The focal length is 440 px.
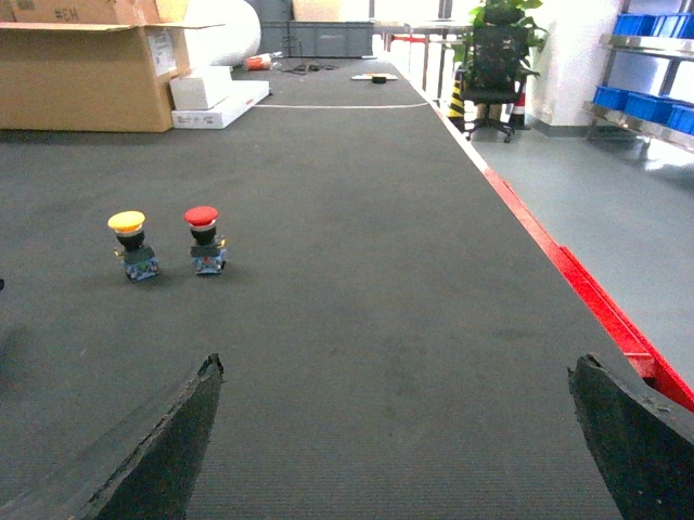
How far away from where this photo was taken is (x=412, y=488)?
308 mm

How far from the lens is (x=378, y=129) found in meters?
1.178

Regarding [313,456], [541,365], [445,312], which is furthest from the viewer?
[445,312]

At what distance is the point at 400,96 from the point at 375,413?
1470mm

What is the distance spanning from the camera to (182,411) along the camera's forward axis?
3.15 inches

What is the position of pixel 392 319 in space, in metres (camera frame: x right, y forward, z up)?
(0.040, 0.467, -0.053)

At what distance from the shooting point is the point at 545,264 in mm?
574

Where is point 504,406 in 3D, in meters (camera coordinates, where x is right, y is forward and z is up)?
(0.127, 0.367, -0.116)

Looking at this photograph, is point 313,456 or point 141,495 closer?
point 141,495

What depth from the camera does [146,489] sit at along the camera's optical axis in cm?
7.0

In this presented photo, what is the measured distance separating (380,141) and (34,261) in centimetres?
77.1

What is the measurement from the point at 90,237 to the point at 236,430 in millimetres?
434

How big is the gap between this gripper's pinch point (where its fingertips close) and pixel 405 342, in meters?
0.339

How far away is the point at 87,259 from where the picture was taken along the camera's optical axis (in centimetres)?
56.7

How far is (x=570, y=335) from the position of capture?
447 millimetres

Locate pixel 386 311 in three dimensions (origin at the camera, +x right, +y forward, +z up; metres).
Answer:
(0.035, 0.479, -0.046)

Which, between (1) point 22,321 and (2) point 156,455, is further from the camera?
(1) point 22,321

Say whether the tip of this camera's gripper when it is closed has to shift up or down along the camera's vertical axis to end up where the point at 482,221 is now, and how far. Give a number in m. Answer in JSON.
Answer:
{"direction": "up", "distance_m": 0.100}

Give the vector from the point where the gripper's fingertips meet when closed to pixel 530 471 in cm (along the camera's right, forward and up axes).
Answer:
(12.0, 21.7, -12.5)

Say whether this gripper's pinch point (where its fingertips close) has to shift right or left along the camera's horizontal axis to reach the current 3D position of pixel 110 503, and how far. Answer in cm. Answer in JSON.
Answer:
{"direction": "left", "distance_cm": 4.3}

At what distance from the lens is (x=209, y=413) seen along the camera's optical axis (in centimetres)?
9.2

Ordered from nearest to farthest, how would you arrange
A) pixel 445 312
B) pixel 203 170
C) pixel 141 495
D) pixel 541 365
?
1. pixel 141 495
2. pixel 541 365
3. pixel 445 312
4. pixel 203 170

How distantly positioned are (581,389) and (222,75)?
1417 millimetres

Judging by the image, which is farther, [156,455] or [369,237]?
[369,237]

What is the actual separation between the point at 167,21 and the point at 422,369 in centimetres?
122.0

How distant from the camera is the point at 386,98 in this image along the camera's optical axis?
1.586 meters

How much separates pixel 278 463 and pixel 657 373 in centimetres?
36.4
